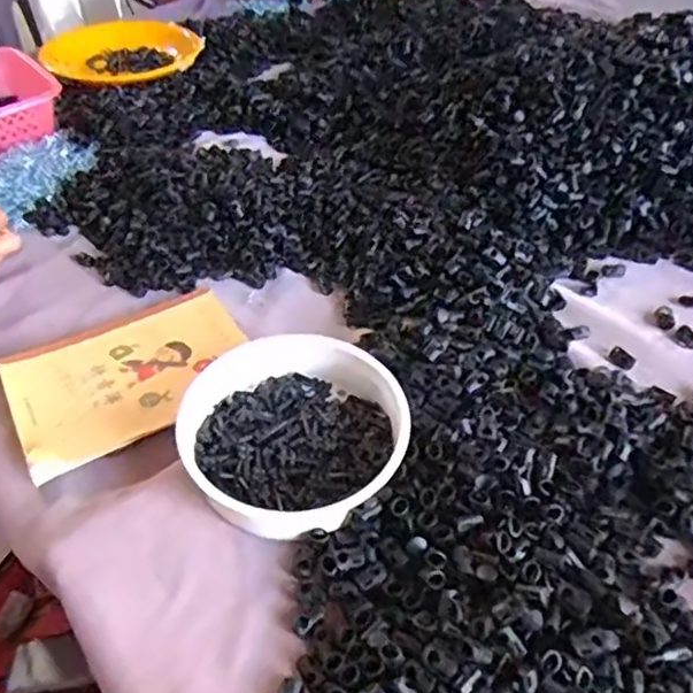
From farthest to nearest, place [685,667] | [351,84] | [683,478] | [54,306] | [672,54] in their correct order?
[351,84] > [672,54] > [54,306] > [683,478] > [685,667]

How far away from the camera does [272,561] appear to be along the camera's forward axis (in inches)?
18.05

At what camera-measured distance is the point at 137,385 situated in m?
0.58

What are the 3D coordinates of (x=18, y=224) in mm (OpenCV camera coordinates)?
(-368, -137, 738)

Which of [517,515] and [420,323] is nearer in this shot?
[517,515]

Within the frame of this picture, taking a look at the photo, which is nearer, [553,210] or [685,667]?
[685,667]

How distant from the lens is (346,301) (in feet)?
2.17

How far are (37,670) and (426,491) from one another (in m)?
0.39

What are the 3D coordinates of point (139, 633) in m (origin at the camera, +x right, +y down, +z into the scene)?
(-0.130, 0.180, 0.425)

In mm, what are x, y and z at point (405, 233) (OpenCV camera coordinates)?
(56, -110, 672)

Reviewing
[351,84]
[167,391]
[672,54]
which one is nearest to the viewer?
[167,391]

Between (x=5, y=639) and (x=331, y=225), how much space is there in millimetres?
523

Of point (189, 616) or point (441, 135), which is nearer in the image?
point (189, 616)

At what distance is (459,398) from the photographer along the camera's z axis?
20.60 inches

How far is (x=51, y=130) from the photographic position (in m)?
0.84

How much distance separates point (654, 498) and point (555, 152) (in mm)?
368

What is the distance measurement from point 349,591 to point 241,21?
0.94m

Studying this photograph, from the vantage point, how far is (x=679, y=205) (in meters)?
0.69

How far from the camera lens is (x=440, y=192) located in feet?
2.37

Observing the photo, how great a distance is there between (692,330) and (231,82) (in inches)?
26.25

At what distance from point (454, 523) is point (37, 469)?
1.031ft

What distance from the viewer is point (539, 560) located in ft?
1.43

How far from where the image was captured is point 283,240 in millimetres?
695
